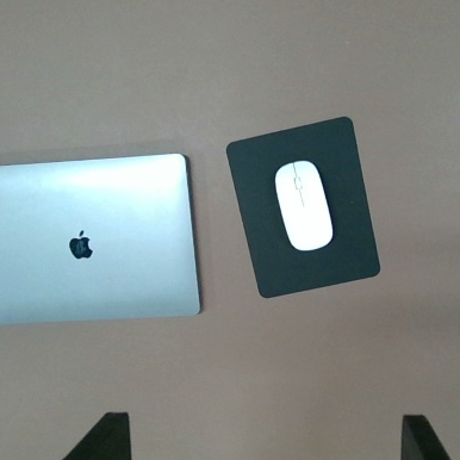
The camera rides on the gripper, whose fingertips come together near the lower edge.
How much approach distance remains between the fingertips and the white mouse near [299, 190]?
42.7 cm

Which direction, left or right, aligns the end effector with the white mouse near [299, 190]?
right

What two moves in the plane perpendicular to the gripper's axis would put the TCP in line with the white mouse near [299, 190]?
1.6 cm to the right, then 11.7 cm up

